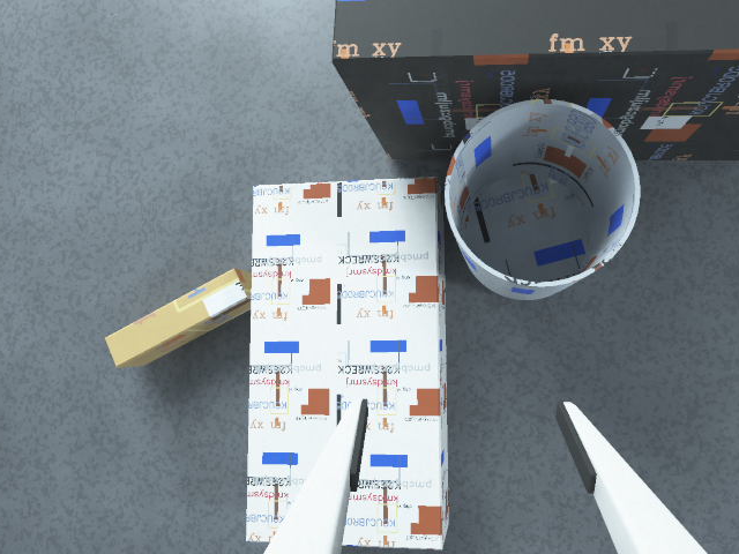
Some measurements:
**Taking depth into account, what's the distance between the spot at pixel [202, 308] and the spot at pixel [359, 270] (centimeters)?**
8.6 cm

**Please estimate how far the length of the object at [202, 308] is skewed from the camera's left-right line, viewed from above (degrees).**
26°

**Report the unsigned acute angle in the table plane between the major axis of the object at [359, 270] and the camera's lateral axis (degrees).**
90°

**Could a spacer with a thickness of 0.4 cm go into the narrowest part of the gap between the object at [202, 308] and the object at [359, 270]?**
yes

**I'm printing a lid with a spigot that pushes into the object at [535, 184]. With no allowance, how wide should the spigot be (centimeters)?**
6.4 cm

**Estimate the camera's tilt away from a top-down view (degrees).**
14°

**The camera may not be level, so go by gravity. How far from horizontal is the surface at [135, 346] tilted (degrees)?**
0°

